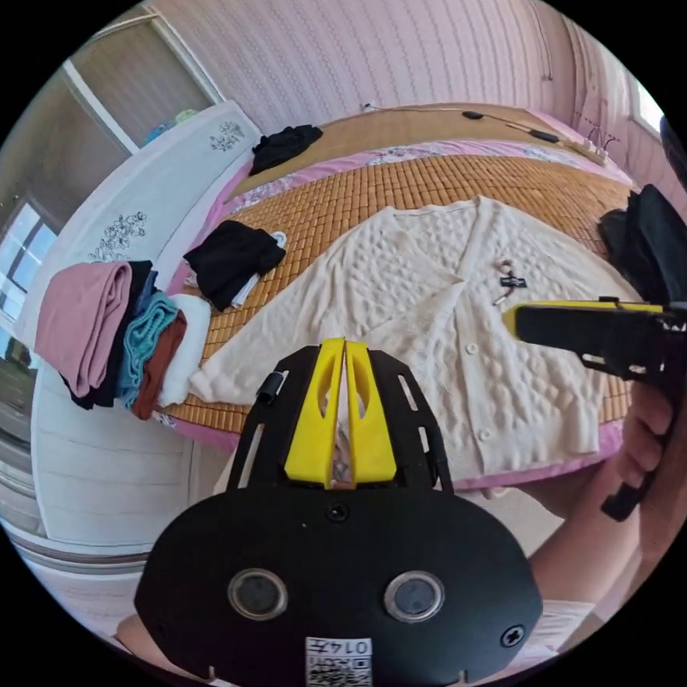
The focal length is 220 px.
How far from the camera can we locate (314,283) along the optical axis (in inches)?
17.95

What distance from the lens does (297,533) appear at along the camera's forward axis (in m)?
0.042

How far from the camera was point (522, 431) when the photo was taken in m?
0.236

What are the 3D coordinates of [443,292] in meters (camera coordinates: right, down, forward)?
(0.173, -0.088, 0.353)

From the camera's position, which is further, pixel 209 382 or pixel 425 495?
pixel 209 382

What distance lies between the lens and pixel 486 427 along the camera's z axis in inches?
10.20

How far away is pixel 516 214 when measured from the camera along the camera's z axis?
0.371 meters

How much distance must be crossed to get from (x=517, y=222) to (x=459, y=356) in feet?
1.228

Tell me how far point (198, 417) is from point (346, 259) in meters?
0.511

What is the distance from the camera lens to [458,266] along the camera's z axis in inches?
14.70

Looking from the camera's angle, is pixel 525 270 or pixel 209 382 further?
pixel 209 382

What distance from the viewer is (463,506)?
4.6cm

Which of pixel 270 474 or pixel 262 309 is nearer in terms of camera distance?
pixel 270 474

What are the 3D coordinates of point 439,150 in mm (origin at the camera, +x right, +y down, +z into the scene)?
(354, -710, 576)

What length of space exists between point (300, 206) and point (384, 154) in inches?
16.27

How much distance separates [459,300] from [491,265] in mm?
116

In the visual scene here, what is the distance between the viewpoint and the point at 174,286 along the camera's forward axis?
0.735 metres

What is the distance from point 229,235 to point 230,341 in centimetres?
35.3

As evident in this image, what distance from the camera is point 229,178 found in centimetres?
103.6

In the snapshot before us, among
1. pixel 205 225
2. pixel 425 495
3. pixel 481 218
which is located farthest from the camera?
pixel 205 225

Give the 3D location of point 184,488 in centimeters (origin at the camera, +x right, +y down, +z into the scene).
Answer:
(-91.4, 83.9, 90.5)

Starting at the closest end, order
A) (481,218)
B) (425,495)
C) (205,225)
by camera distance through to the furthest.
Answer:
(425,495)
(481,218)
(205,225)

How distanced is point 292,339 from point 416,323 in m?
0.234
